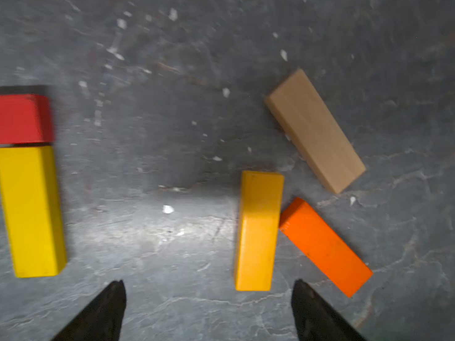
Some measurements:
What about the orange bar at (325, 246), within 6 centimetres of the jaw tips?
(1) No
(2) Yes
1
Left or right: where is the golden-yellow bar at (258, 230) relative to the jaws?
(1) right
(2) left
1
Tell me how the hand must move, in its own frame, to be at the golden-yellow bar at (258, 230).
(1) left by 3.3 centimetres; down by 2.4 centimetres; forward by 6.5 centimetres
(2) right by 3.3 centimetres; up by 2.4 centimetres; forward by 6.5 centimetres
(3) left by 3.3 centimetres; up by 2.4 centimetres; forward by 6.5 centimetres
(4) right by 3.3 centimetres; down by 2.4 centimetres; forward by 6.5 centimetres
4
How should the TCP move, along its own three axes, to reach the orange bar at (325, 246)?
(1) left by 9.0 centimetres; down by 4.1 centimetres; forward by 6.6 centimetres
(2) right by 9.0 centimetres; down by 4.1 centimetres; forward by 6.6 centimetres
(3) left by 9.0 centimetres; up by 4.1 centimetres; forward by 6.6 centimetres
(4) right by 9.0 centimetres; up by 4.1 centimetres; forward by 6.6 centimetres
2
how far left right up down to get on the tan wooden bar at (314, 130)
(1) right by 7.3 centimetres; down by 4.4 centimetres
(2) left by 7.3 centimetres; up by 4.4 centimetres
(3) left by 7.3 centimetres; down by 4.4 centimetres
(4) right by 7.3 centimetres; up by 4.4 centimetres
4
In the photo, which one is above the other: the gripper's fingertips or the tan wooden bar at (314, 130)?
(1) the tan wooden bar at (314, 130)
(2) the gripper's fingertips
1
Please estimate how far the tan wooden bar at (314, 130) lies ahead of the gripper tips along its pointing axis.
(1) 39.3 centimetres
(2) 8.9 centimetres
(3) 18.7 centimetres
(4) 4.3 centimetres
2
